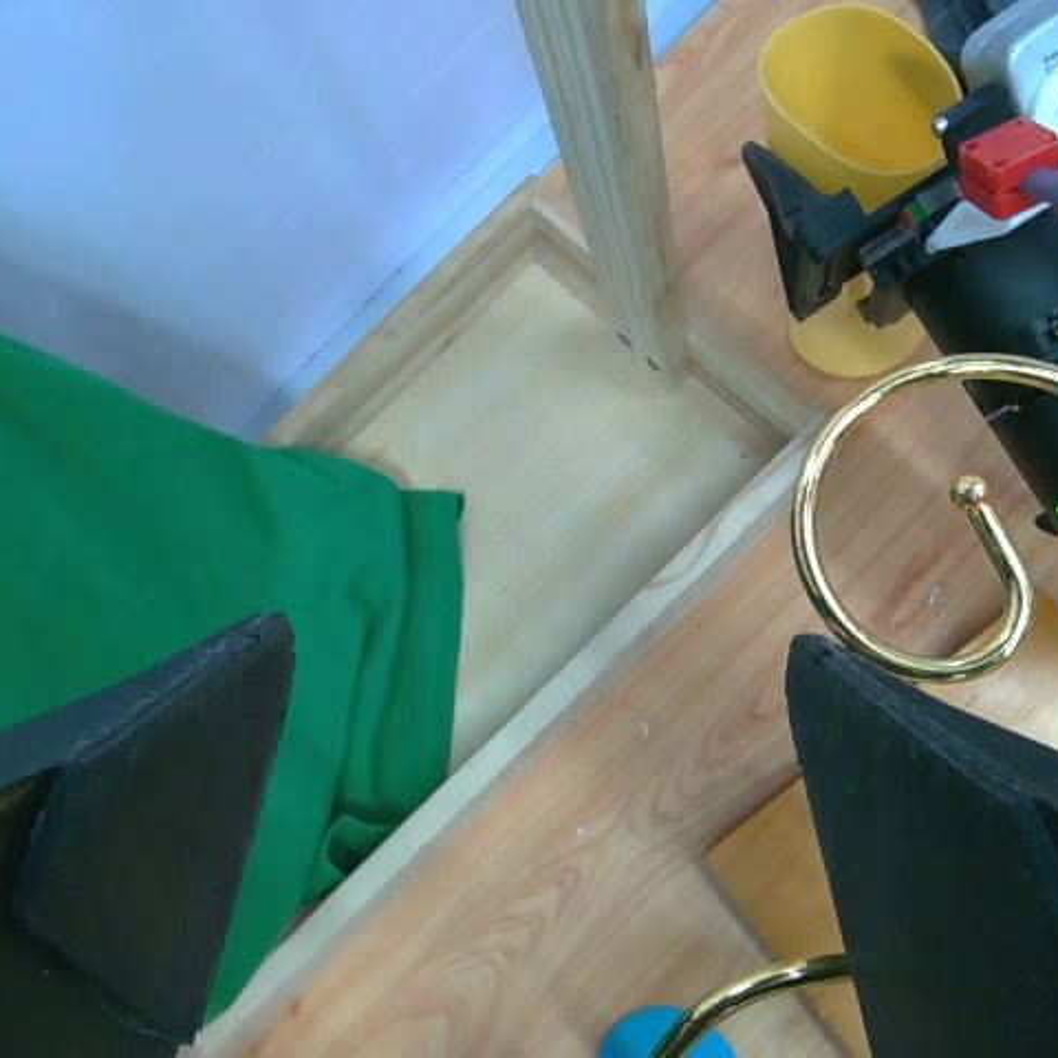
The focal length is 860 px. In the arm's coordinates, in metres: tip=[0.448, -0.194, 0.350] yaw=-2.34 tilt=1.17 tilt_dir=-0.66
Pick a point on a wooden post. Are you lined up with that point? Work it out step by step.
Wooden post: pixel (591, 45)
Going straight down, the gripper lands at: (696, 742)
Offset right in the picture: about -0.003 m
Offset up in the picture: about 0.192 m
Picture right, in the arm's axes = (cos(yaw), sin(yaw)) = (cos(-2.34), sin(-2.34)) = (-0.696, -0.718)
Picture up, in the arm's axes = (-sin(yaw), cos(yaw)) = (0.718, -0.696)
Move = offset right * picture right + offset up * picture up = -0.003 * (-0.696, -0.718) + 0.192 * (0.718, -0.696) = (0.140, -0.131) m
Target = tip + move = (0.448, -0.194) + (0.140, -0.131) = (0.588, -0.325) m
Distance to move = sqrt(0.140^2 + (-0.131)^2) = 0.192 m
Lined up (within 0.02 m)? 0.192 >= 0.02, so no
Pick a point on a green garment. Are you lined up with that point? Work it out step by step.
Green garment: pixel (36, 534)
Going straight down, the gripper lands at: (696, 742)
Offset right in the picture: about -0.228 m
Offset up in the picture: about 0.063 m
Picture right, in the arm's axes = (cos(yaw), sin(yaw)) = (cos(-2.34), sin(-2.34)) = (-0.696, -0.718)
Picture up, in the arm's axes = (-sin(yaw), cos(yaw)) = (0.718, -0.696)
Move = offset right * picture right + offset up * picture up = -0.228 * (-0.696, -0.718) + 0.063 * (0.718, -0.696) = (0.204, 0.120) m
Target = tip + move = (0.448, -0.194) + (0.204, 0.120) = (0.652, -0.074) m
Distance to move = sqrt(0.204^2 + 0.120^2) = 0.237 m
Lined up (within 0.02 m)? 0.237 >= 0.02, so no
